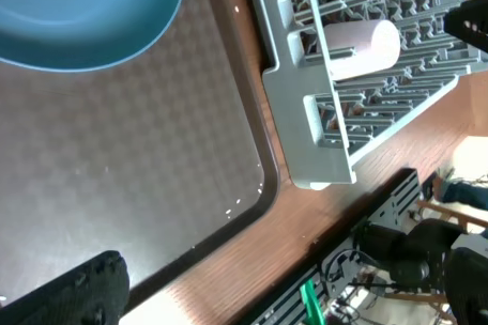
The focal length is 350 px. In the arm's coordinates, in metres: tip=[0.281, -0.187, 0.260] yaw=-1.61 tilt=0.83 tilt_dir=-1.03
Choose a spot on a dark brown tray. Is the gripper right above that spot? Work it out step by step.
Dark brown tray: at (110, 159)
Spot straight below the gripper: (66, 173)
Error right in the image ~ 0.036 m
Error up in the image ~ 0.010 m
Image right, in the arm's axes = (cos(yaw), sin(yaw)) = (cos(-1.61), sin(-1.61)) = (-0.039, -0.999)
Image up, in the arm's axes = (-sin(yaw), cos(yaw)) = (0.999, -0.039)
Move = error right * image right + error up * image up = 0.036 * (-0.039, -0.999) + 0.010 * (0.999, -0.039) = (0.009, -0.036) m
Goal = tip + move = (0.281, -0.187) + (0.009, -0.036) = (0.290, -0.223) m
Distance to move = sqrt(0.009**2 + (-0.036)**2) = 0.037 m
Lined up (within 0.02 m)? 0.037 >= 0.02, so no
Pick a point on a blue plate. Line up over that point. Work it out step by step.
Blue plate: at (50, 20)
Spot straight below the gripper: (66, 173)
Error right in the image ~ -0.011 m
Error up in the image ~ 0.124 m
Image right, in the arm's axes = (cos(yaw), sin(yaw)) = (cos(-1.61), sin(-1.61)) = (-0.039, -0.999)
Image up, in the arm's axes = (-sin(yaw), cos(yaw)) = (0.999, -0.039)
Move = error right * image right + error up * image up = -0.011 * (-0.039, -0.999) + 0.124 * (0.999, -0.039) = (0.124, 0.006) m
Goal = tip + move = (0.281, -0.187) + (0.124, 0.006) = (0.405, -0.181) m
Distance to move = sqrt(0.124**2 + 0.006**2) = 0.124 m
Lined up already (within 0.02 m)? 0.124 >= 0.02, so no
